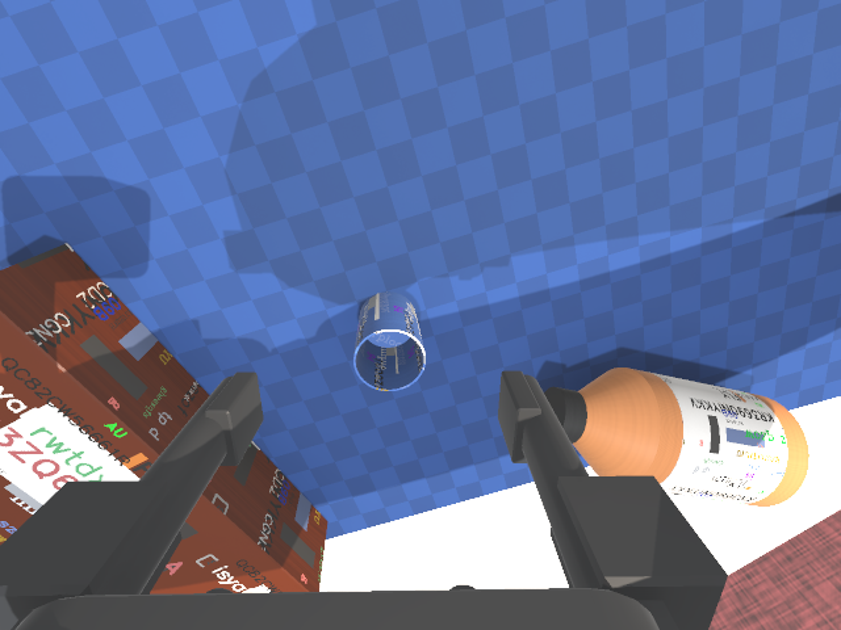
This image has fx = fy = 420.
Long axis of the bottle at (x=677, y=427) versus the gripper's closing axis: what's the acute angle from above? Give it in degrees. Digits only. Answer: 15
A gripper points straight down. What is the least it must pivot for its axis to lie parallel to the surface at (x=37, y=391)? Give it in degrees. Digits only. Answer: 90
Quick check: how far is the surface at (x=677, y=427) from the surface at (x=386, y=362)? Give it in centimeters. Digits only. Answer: 15.4
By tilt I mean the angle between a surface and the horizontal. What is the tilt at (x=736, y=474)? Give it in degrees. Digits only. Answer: 7
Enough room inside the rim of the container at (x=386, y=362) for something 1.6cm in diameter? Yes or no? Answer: Yes
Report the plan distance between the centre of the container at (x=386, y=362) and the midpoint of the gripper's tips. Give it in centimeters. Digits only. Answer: 2.6
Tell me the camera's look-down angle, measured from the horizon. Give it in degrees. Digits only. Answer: 64
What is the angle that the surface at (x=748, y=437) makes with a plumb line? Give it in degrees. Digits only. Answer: 47
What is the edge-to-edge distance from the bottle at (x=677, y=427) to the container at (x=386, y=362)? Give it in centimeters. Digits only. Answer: 8.3
